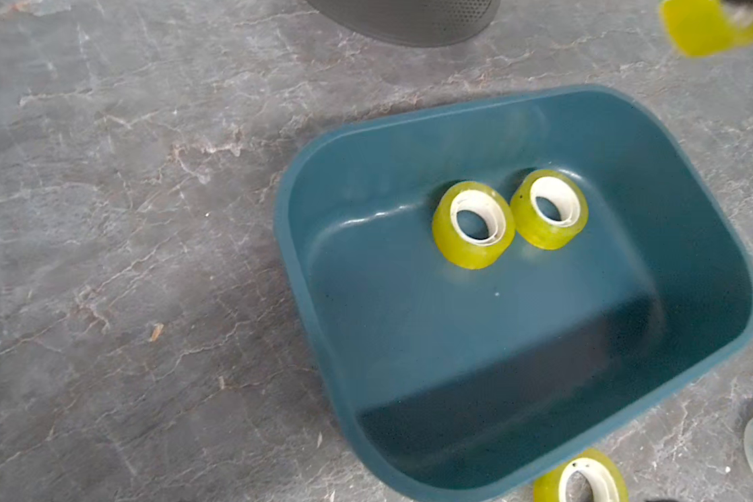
Tell me if the yellow roll at (547, 184) is wider than 2 centimeters.
1. No
2. Yes
Answer: 2
I'd like the distance from the camera to the yellow roll at (547, 184).
1. 51 centimeters
2. 30 centimeters
3. 146 centimeters
4. 87 centimeters
Answer: 2
